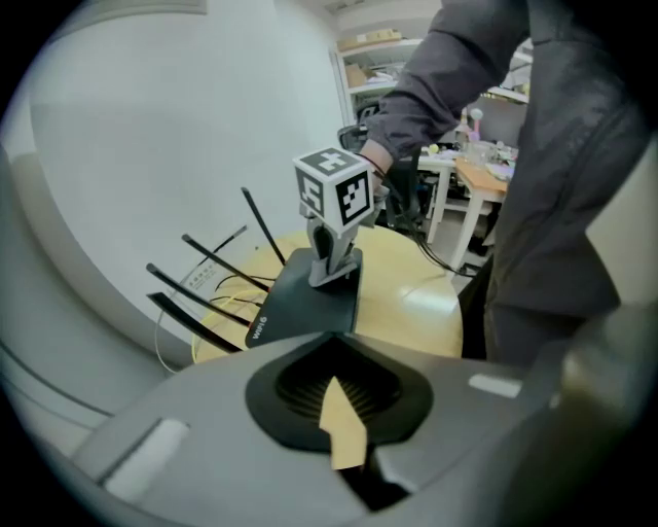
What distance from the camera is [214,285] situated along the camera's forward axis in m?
0.402

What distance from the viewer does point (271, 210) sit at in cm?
56.2

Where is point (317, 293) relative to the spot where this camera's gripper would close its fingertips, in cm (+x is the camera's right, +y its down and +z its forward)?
(-3.3, 0.3, 15.6)

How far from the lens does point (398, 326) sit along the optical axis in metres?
0.236

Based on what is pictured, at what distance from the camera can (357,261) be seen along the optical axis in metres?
0.306

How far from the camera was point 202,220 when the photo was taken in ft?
1.150

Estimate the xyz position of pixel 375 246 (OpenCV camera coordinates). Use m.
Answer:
(0.116, -0.040, 0.396)

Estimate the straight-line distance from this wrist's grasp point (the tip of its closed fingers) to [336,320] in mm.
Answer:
117

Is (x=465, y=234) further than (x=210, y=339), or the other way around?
(x=465, y=234)

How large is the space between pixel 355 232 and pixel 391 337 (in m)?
0.176

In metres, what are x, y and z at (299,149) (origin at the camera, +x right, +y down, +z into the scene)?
(-0.144, -0.510, 0.609)

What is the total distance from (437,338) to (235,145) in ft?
2.272

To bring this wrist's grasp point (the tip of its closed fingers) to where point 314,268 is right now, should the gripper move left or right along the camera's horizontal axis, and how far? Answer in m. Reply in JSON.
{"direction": "left", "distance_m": 0.039}

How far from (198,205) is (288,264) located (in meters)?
0.308

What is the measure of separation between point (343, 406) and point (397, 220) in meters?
1.001

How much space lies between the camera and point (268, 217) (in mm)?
554

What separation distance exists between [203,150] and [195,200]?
14.1 centimetres

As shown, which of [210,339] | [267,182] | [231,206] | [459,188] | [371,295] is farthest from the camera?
[459,188]

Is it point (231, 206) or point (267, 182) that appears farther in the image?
point (267, 182)

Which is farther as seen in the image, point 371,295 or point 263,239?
point 263,239

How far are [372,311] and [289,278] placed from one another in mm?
175

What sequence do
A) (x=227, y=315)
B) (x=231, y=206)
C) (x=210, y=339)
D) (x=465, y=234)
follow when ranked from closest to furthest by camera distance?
(x=210, y=339), (x=227, y=315), (x=231, y=206), (x=465, y=234)

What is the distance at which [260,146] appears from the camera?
446 millimetres

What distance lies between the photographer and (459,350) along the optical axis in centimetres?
17.9

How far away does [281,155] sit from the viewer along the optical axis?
0.534m

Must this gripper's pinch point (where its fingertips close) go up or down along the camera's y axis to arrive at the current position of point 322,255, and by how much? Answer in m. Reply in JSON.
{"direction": "up", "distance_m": 0.064}

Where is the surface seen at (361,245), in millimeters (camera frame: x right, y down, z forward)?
(81, -44, 412)
